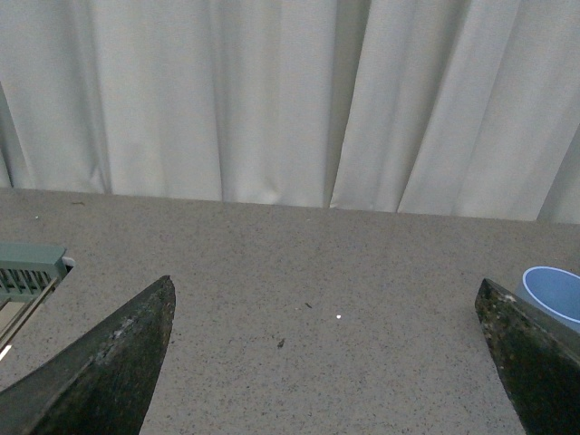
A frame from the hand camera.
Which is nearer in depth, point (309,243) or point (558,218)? point (309,243)
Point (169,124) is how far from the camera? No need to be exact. 0.59 meters
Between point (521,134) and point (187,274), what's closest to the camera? point (187,274)
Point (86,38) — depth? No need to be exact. 0.53 meters
